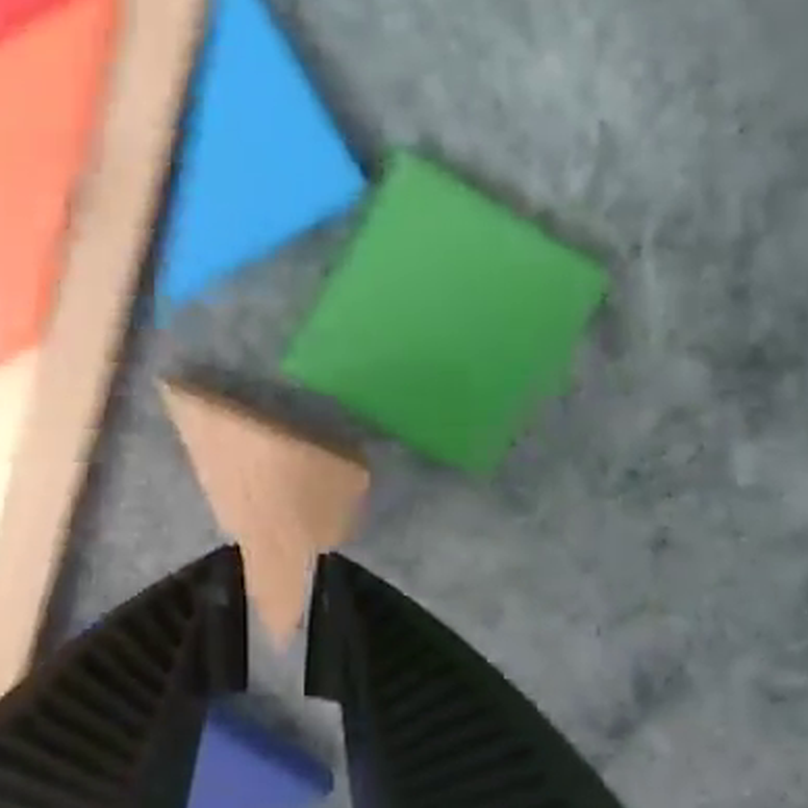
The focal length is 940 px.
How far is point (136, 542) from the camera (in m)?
0.148
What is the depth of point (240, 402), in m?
0.142
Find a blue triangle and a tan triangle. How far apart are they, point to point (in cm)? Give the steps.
Blue triangle: pixel (246, 148), depth ≈ 12.6 cm
Tan triangle: pixel (259, 475), depth ≈ 13.8 cm
Difference in the image plane ≈ 4.4 cm
Depth difference = 13.8 - 12.6 = 1.2 cm
Straight-line distance = sqrt(difference in the image plane^2 + depth difference^2) = sqrt(4.4^2 + 1.2^2) = 4.6 cm
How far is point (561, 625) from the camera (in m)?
0.156
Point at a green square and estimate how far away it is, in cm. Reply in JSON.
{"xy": [448, 309], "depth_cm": 13.3}
